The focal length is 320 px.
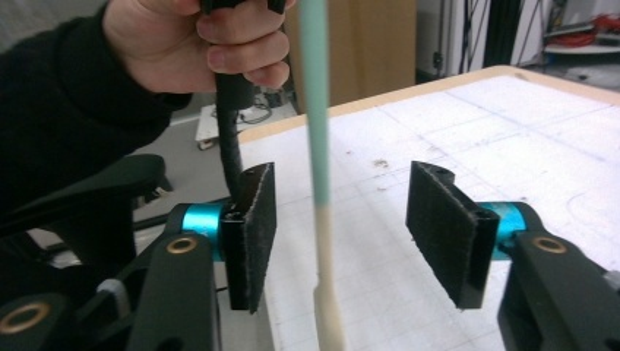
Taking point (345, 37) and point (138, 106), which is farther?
point (345, 37)

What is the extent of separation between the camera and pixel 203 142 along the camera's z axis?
2095 mm

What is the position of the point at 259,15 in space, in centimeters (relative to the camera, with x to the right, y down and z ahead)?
(-2.8, -8.9, 17.5)

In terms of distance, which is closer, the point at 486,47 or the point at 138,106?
the point at 138,106

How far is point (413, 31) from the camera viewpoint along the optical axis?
1.863m

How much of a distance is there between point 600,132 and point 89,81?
52.6cm

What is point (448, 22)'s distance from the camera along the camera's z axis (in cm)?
194.1

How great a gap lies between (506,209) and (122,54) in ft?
0.757

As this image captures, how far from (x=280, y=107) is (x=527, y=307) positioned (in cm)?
230.8

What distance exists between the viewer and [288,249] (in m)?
0.301

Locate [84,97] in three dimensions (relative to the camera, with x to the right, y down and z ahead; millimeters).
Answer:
(-159, -55, 222)

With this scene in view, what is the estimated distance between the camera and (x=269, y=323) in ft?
0.800

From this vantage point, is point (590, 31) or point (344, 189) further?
point (590, 31)

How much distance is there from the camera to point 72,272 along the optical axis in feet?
1.205

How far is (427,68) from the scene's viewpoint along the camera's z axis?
227.8 cm

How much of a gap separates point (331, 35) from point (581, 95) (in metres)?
1.505

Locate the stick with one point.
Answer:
(316, 110)

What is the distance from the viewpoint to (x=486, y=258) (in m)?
0.073
